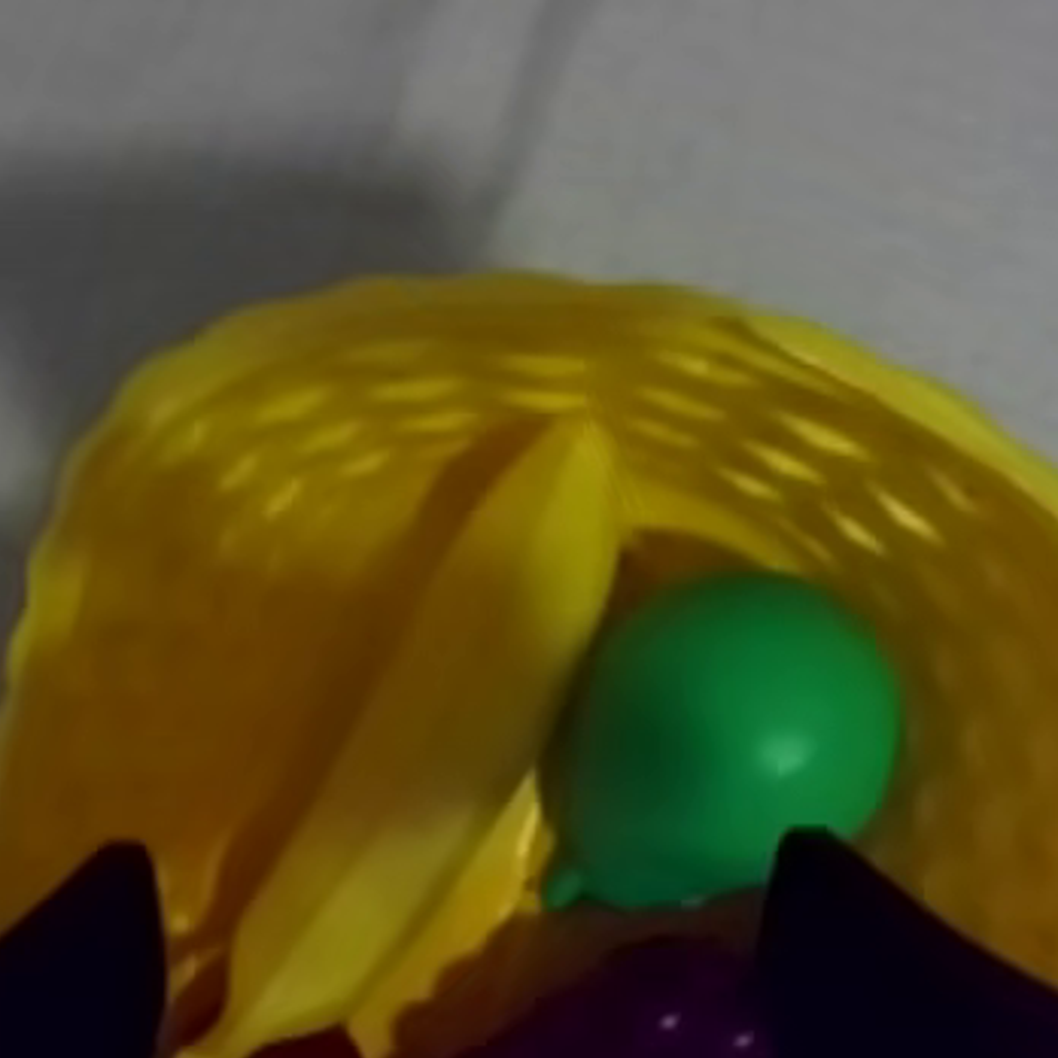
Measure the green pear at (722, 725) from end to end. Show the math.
Actual span ≈ 6.7 cm
Edges: (722, 576), (722, 895)
Span in pixels = 895 - 576 = 319 px
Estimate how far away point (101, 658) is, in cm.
21.6
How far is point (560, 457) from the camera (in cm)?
23.9
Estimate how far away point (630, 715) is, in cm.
23.1
